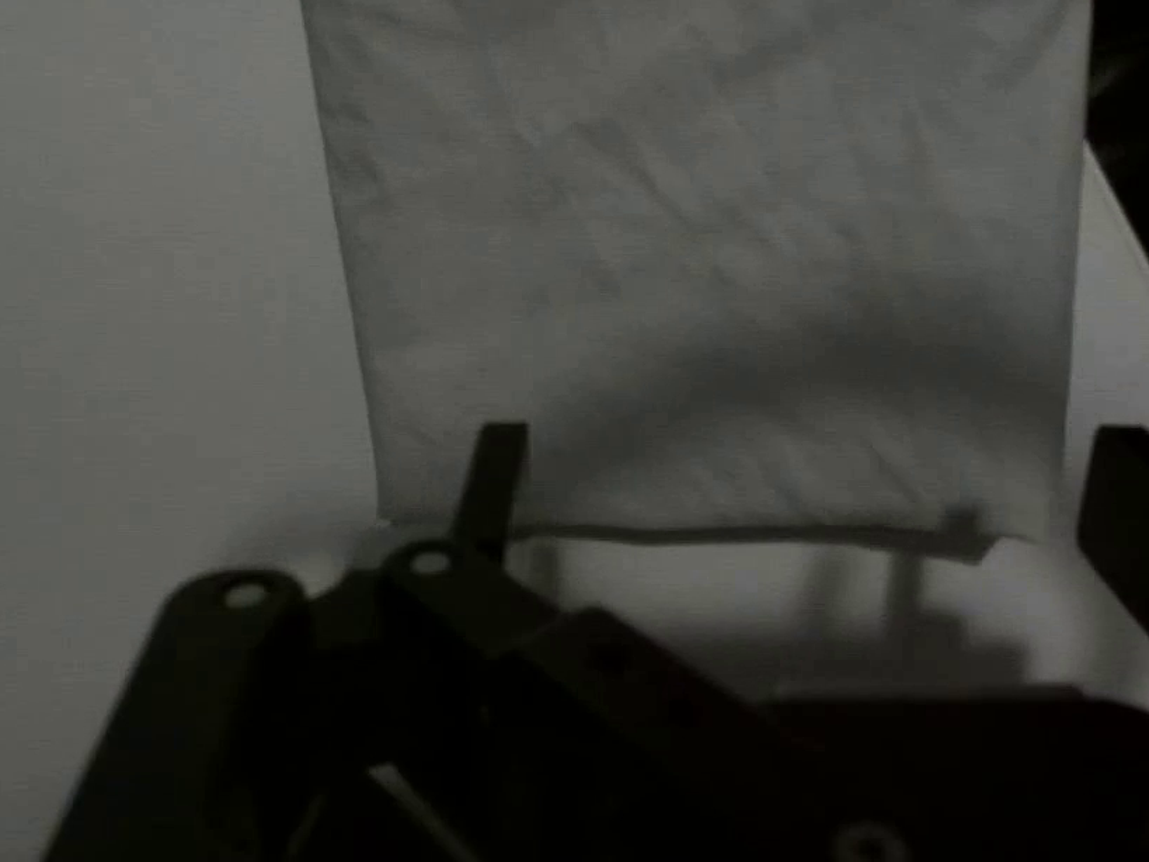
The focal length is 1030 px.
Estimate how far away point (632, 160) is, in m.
0.24
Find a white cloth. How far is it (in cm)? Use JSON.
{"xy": [714, 173], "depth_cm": 23.7}
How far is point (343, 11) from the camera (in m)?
0.25
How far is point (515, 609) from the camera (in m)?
0.11
